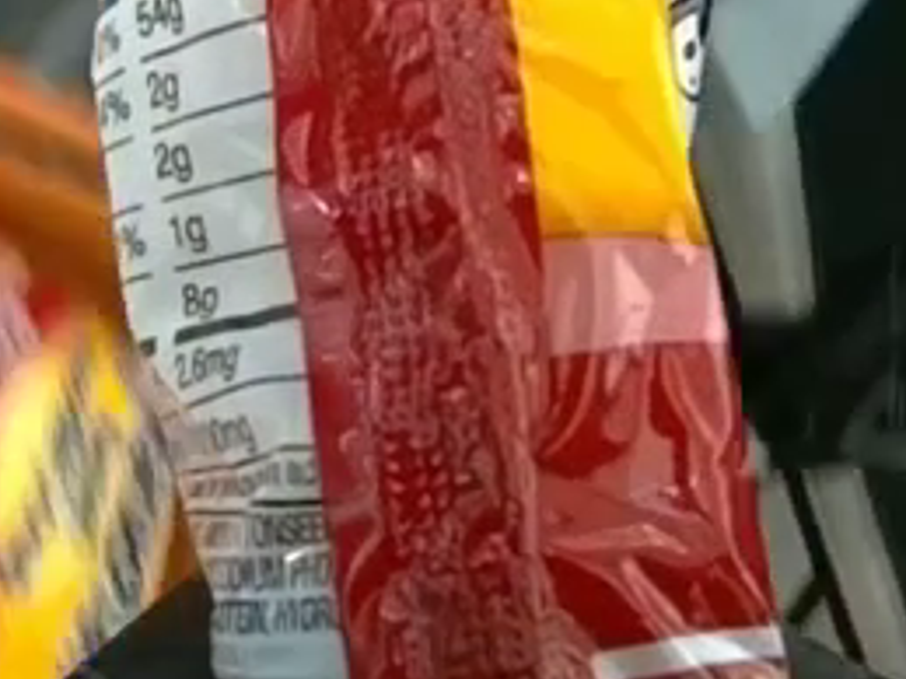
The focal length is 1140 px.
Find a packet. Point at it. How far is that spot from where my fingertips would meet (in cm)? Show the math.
Where the fingertips would meet: at (435, 579), depth ≈ 11.0 cm
Packet: at (397, 71), depth ≈ 6.4 cm
Ahead = object depth - fingertip depth = 6.4 - 11.0 = -4.6 cm
Right of the fingertips ≈ -0.6 cm
Down from the fingertips ≈ -3.6 cm
Distance = √(ahead² + right² + down²) = √((-4.6)² + (-0.6)² + (-3.6)²) = 5.9 cm
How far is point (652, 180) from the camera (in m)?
0.061
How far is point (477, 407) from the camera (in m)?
0.061
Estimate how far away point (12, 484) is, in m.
0.232
